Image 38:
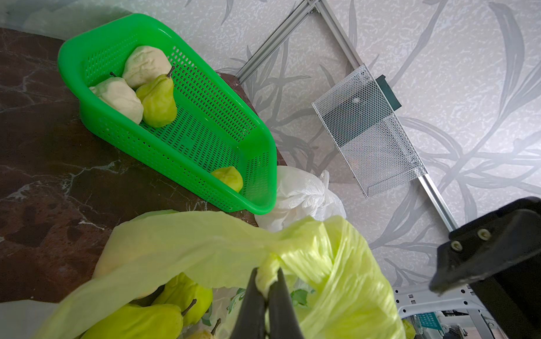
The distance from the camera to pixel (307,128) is 781 mm.
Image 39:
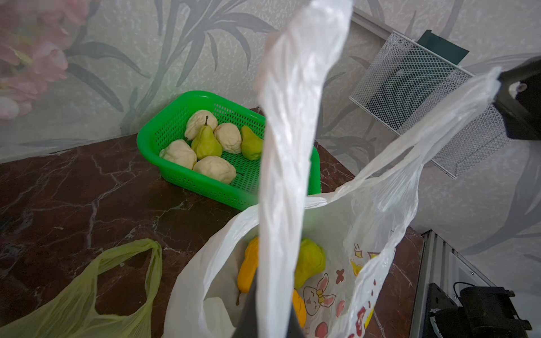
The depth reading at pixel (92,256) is 291 mm.
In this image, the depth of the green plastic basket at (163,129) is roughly 401 mm.
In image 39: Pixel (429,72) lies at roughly 476 mm from the camera.
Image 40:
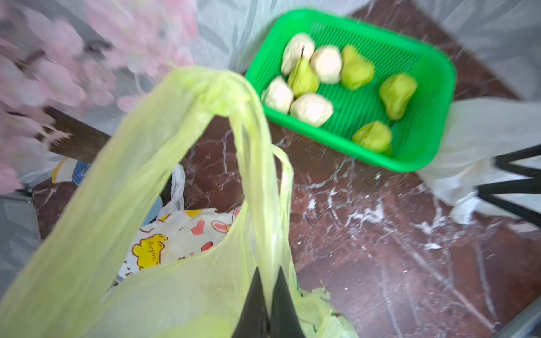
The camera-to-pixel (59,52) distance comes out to 184 mm.
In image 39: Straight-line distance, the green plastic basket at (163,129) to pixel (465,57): 753 mm.
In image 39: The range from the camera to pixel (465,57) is 484 mm.
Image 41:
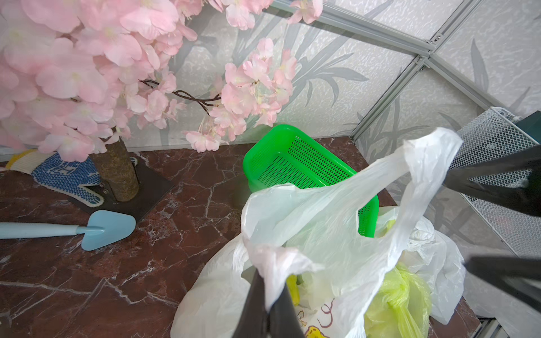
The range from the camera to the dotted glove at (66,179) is 408 mm.
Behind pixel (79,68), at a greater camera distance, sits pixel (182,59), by 266 mm.
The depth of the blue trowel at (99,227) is 381 mm.
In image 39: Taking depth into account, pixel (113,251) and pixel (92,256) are 33 mm apart.
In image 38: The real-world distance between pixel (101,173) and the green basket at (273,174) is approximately 313 mm.
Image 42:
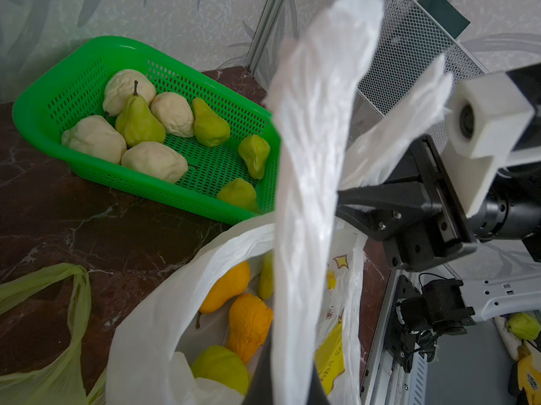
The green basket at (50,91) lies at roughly 312 mm from the camera.
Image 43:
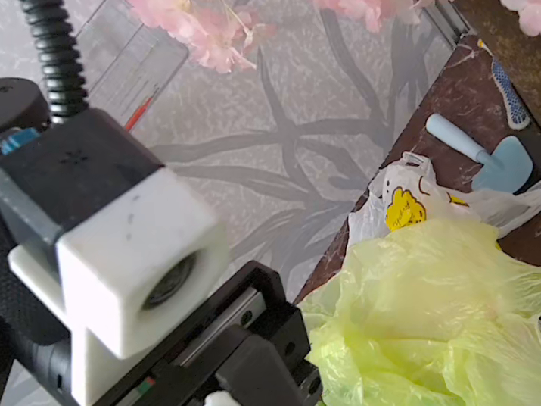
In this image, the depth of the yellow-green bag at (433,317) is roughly 443 mm.
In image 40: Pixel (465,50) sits 499 mm from the camera.
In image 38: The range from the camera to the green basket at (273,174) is 467 mm.
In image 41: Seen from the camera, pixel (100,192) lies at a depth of 417 mm.
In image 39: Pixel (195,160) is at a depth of 418 mm.
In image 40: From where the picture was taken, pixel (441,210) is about 392 mm away.
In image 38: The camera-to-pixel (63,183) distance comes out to 244 mm.
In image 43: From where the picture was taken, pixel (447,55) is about 821 mm away.
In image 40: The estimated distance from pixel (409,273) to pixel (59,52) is 588 mm.
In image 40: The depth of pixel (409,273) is 364 mm.
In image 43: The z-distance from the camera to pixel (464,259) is 409 mm.
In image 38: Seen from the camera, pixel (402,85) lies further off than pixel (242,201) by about 289 mm.
